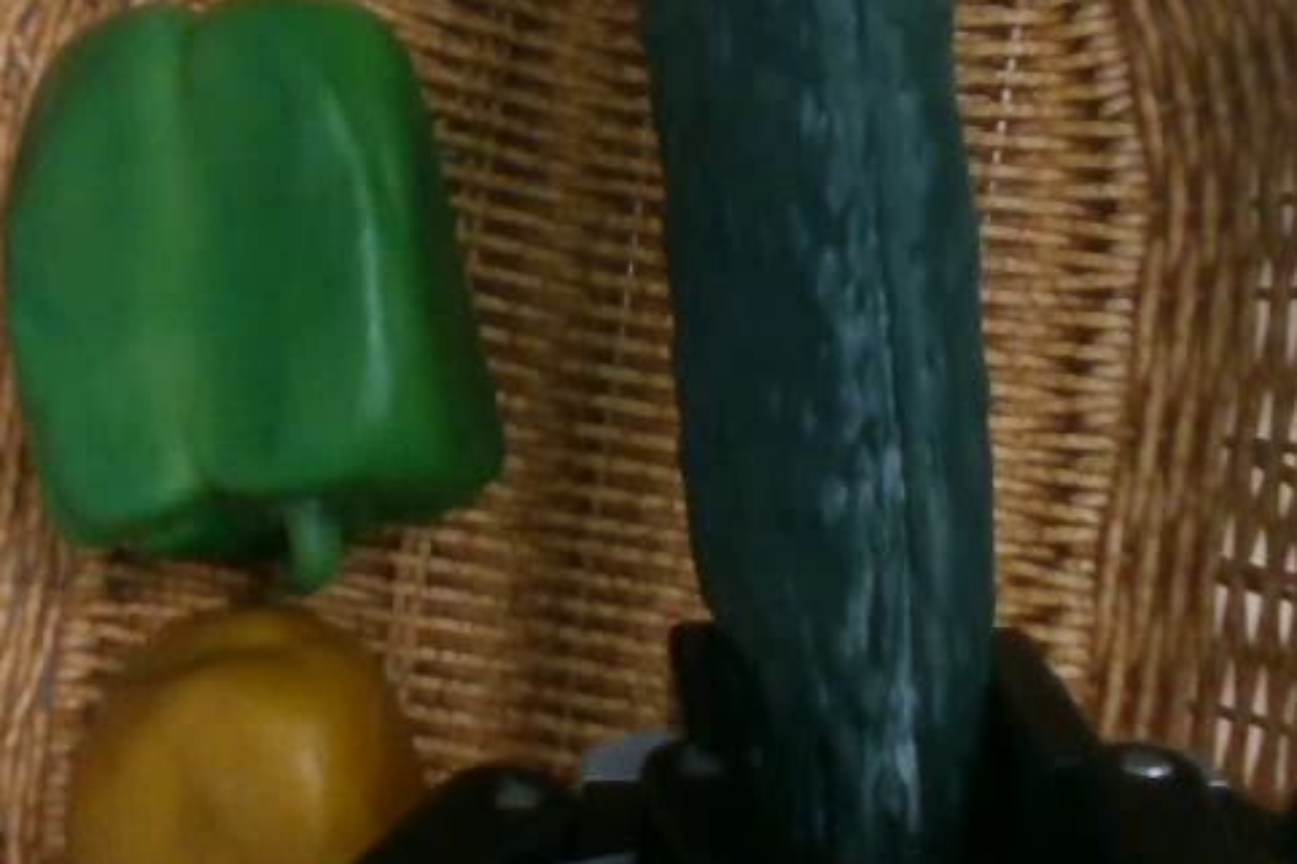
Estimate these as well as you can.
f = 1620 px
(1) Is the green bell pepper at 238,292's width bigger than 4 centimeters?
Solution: Yes.
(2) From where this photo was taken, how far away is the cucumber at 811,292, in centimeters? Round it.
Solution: I'd estimate 15 centimeters.
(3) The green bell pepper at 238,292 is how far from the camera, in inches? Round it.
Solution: The depth is 9 inches.
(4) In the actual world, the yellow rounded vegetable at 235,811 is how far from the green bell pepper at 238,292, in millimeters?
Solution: It comes to 74 millimeters.
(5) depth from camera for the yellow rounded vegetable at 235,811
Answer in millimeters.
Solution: Its depth is about 232 millimeters.
